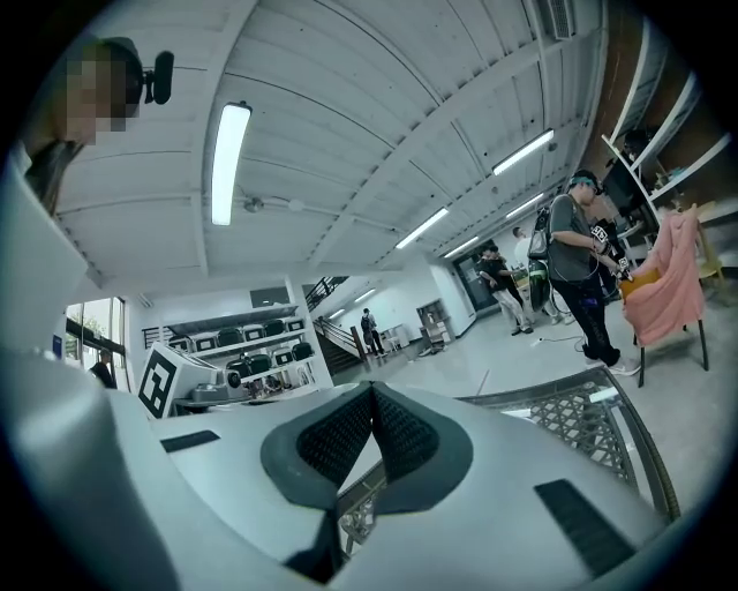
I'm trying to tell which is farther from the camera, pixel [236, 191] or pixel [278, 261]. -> Pixel [278, 261]
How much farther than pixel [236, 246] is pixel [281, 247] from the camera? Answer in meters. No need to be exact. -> 0.5 meters
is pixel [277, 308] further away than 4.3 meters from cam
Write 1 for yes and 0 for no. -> 0
